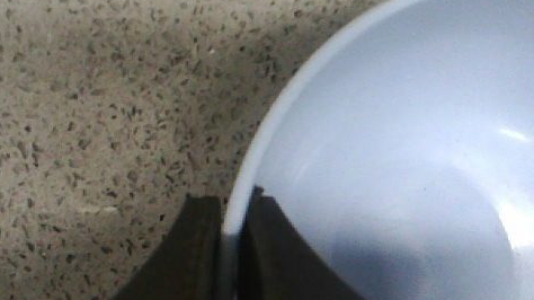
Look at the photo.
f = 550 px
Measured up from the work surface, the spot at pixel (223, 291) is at 5 centimeters.
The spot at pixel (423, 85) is 2 centimeters above the work surface.
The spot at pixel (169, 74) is 0 centimeters above the work surface.
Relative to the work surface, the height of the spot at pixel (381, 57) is 3 centimeters.
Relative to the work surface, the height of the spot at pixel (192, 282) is 8 centimeters.
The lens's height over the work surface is 16 centimeters.
